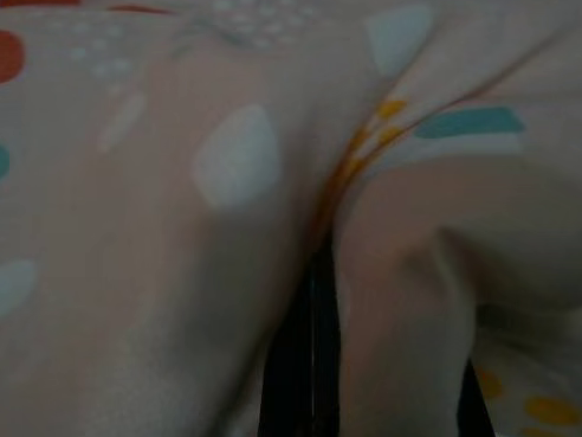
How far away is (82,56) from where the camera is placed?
0.316ft

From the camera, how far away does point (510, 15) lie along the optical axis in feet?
0.366

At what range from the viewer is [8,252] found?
81 mm

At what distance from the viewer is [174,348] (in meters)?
0.071

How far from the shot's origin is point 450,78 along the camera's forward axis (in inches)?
3.88

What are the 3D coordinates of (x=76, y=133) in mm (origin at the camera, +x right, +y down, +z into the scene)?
(-39, -16, 88)

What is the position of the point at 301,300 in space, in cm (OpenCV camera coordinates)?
(0.2, 1.2, 7.4)

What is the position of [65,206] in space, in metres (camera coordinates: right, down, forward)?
(-0.038, -0.002, 0.083)

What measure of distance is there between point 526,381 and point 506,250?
44 mm

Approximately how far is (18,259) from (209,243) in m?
0.033

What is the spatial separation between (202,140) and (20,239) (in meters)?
0.034

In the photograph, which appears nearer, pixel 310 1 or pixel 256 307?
pixel 256 307

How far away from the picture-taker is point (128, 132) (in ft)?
0.280

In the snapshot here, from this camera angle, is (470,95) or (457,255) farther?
(470,95)

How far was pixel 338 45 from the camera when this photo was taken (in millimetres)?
96

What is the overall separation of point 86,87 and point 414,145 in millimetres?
63

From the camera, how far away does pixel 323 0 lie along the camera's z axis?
4.49 inches

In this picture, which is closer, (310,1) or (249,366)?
(249,366)

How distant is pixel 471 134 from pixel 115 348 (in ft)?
0.224

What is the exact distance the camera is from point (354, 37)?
0.099m
